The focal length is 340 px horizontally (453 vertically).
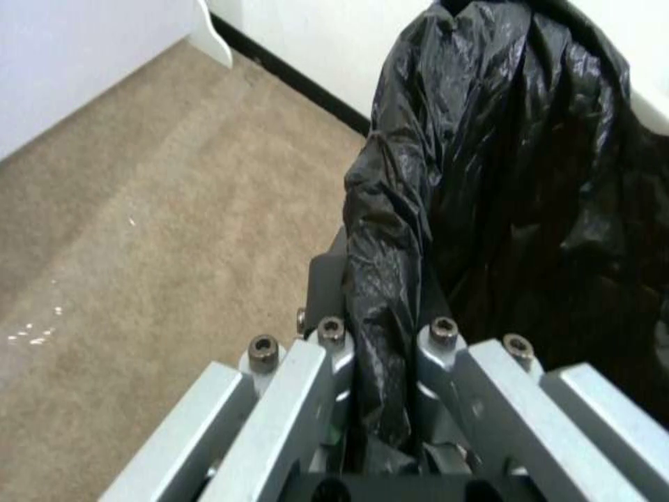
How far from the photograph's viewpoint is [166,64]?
895 mm

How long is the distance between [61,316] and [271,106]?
696 mm

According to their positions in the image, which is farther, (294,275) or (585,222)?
(294,275)

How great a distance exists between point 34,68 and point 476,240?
0.68m

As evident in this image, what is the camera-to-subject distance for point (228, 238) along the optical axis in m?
0.68

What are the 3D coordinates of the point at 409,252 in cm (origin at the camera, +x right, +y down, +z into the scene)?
(2.1, 0.1, 10.1)

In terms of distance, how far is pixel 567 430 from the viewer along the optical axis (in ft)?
0.20

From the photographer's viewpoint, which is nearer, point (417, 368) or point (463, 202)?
point (417, 368)

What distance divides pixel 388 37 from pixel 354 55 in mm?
112

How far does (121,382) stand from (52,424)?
0.08m

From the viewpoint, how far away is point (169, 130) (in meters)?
0.77

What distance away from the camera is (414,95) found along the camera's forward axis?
0.12m

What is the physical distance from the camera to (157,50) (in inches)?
33.97

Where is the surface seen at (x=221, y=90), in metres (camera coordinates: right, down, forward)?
(-0.320, -0.333, 0.947)

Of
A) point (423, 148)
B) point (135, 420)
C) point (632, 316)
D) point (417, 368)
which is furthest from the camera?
point (135, 420)

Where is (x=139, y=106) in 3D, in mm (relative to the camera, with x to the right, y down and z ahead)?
(-446, -242, 764)

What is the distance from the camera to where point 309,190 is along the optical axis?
0.88m

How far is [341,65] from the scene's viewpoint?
43.07 inches

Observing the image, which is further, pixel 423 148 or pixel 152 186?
pixel 152 186

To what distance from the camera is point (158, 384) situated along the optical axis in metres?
0.48

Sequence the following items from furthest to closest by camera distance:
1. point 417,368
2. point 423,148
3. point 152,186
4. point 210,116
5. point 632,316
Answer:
point 210,116 → point 152,186 → point 632,316 → point 423,148 → point 417,368

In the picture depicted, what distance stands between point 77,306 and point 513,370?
58.5 centimetres

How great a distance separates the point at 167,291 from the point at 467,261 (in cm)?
51.1
